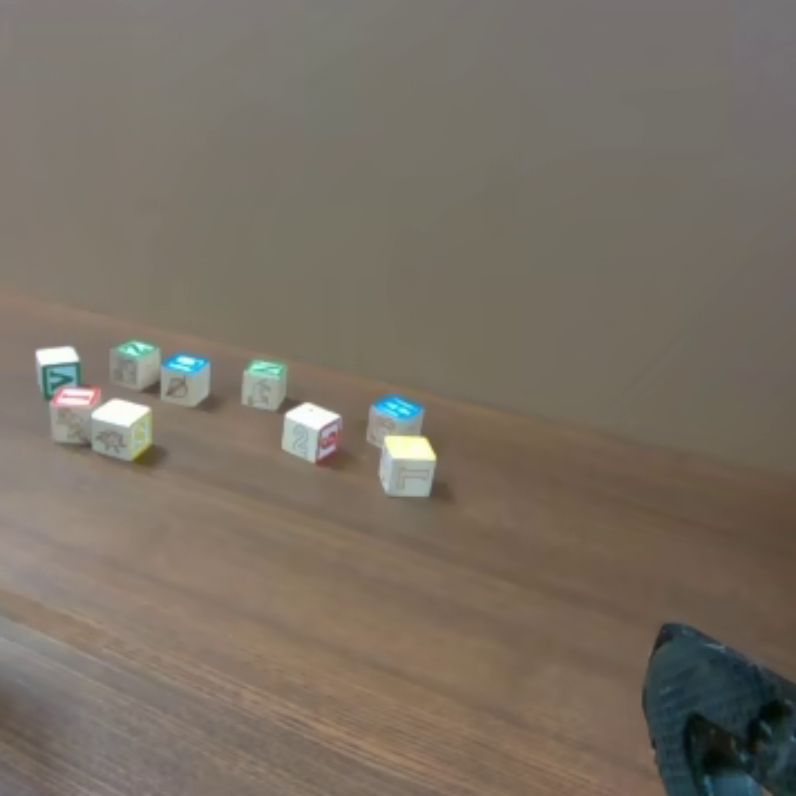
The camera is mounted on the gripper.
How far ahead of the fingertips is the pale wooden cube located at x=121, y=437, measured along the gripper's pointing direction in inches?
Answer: Something like 14.2 inches.
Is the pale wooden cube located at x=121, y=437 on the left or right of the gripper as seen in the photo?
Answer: I'd say left.
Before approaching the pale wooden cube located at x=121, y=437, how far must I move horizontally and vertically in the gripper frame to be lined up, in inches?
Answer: Shift 4.8 inches to the left and 6.3 inches down.
